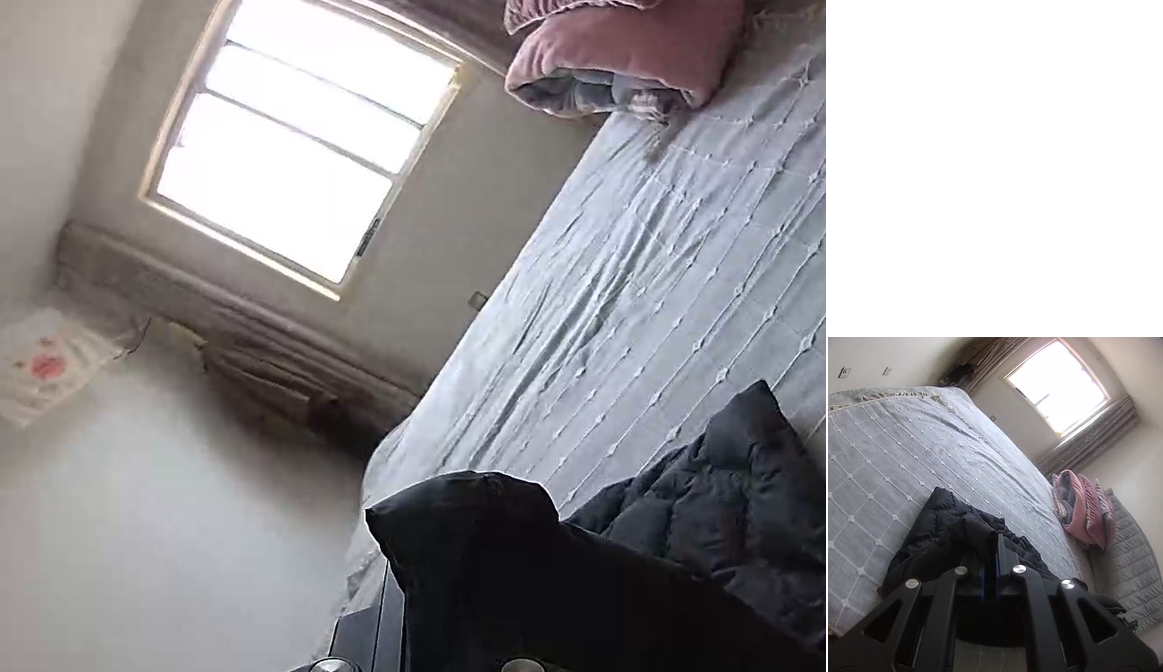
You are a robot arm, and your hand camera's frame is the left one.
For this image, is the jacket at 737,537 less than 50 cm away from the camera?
Yep.
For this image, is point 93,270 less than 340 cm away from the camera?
Yep.
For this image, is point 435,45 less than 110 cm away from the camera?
Nope.
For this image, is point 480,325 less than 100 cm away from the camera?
Nope.
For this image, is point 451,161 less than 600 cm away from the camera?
Yep.
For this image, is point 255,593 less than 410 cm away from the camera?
Yep.
